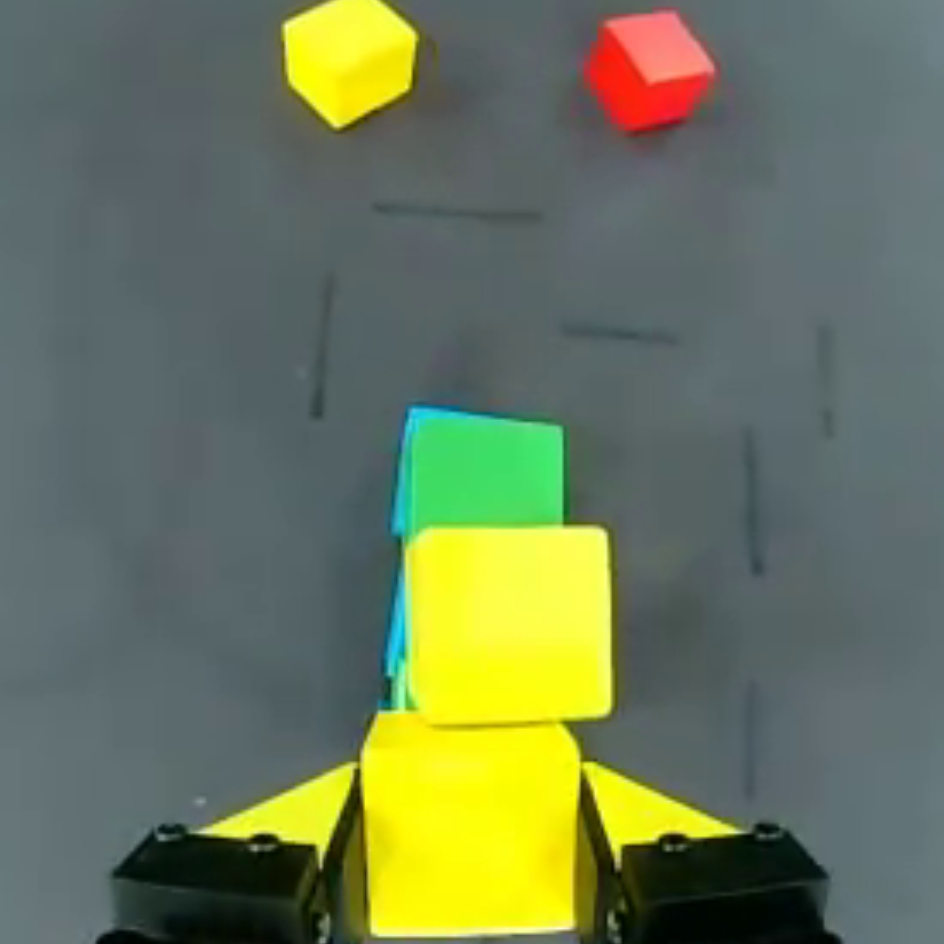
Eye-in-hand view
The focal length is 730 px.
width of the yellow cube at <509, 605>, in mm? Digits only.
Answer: 30
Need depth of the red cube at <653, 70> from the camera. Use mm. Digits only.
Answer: 197
